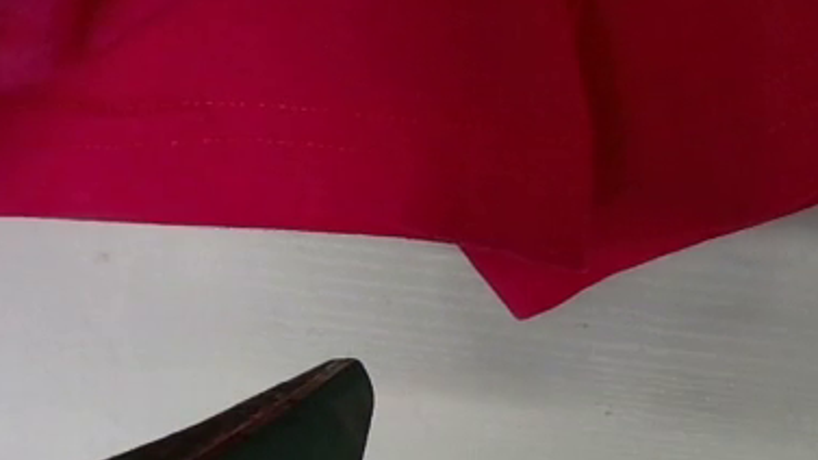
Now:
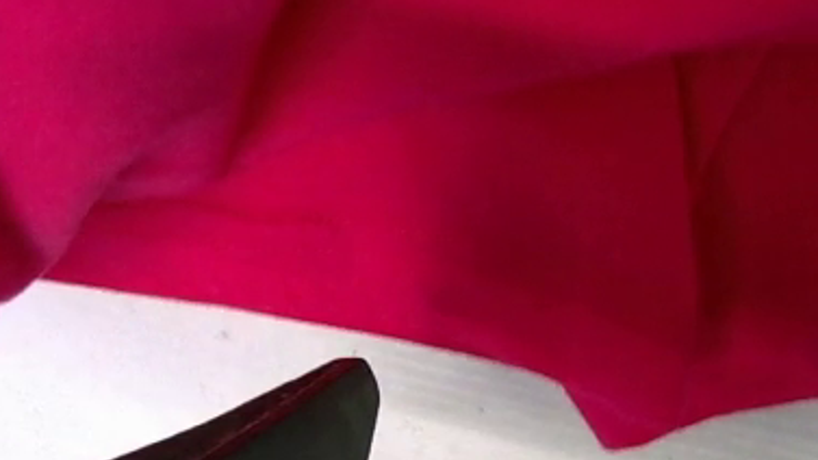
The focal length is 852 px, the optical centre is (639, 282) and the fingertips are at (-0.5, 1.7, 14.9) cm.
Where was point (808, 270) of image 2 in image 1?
[699, 94]
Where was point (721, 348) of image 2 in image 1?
[622, 192]
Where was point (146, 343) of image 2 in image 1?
[17, 281]
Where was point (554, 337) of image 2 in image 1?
[453, 204]
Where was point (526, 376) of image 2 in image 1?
[427, 254]
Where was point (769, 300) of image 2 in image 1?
[664, 133]
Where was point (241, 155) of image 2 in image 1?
[93, 33]
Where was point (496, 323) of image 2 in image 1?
[393, 198]
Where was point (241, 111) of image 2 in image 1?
out of view
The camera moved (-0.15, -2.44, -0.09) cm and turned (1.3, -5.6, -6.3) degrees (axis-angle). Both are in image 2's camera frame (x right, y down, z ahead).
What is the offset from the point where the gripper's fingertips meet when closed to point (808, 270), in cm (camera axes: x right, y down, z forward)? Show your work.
Match in image 1: (699, 94)
Lens distortion: small
Without the rotation = (699, 94) rotated by (-1.3, 5.6, 6.3) degrees = (802, 124)
Parallax in y = 124 - 270 = -146 px
Pixels from centre = 124 - 282 = -158 px
Depth = (focal length · move down - pixels from centre · move ahead) / parallax = (852 · (-2.44) - (-158) · (-0.09)) / (-146) = (-2078.88 - 14.22) / (-146) = -2093.1 / (-146) = 14.3 cm
Right of the camera = (x - centre x) · depth / focal length = (808 - 639) · 14.3 / 852 = 2.8 cm
Down from the camera = (y - centre y) · depth / focal length = (270 - 282) · 14.3 / 852 = -0.2 cm
Offset = (right, down, depth) - fingertips = (2.8, -0.2, 14.3) - (-0.5, 1.7, 14.9) = (3.3, -1.9, -0.6) cm
Would closing now pinch that exact spot? maybe
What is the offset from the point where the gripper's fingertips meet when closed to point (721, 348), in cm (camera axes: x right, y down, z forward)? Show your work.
Match in image 1: (622, 192)
Lens distortion: small
Without the rotation = (622, 192) rotated by (-1.3, 5.6, 6.3) degrees = (714, 214)
Parallax in y = 214 - 348 = -134 px
Pixels from centre = 214 - 282 = -68 px
Depth = (focal length · move down - pixels from centre · move ahead) / parallax = (852 · (-2.44) - (-68) · (-0.09)) / (-134) = (-2078.88 - 6.12) / (-134) = -2085 / (-134) = 15.6 cm
Right of the camera = (x - centre x) · depth / focal length = (721 - 639) · 15.6 / 852 = 1.5 cm
Down from the camera = (y - centre y) · depth / focal length = (348 - 282) · 15.6 / 852 = 1.2 cm
Offset = (right, down, depth) - fingertips = (1.5, 1.2, 15.6) - (-0.5, 1.7, 14.9) = (2.0, -0.5, 0.7) cm
Would closing now pinch that exact spot? maybe
